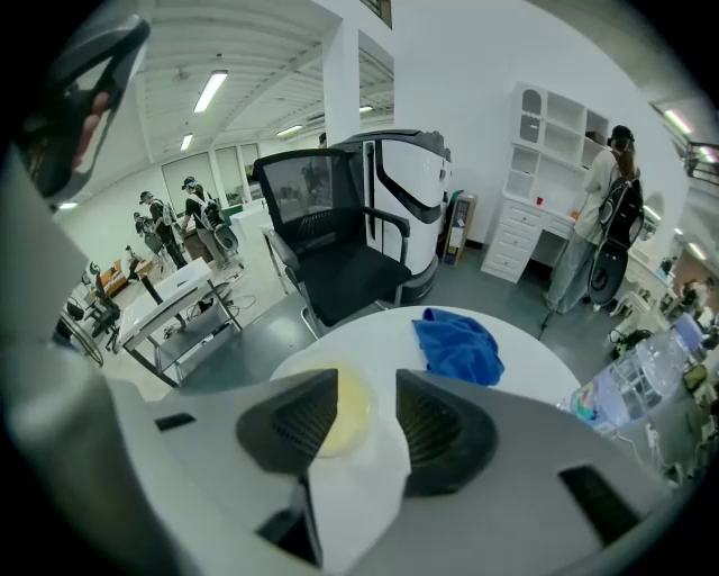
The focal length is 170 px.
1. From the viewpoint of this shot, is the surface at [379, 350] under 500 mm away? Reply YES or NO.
YES
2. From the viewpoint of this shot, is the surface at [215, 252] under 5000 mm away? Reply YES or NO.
YES
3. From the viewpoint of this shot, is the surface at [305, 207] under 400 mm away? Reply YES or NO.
NO
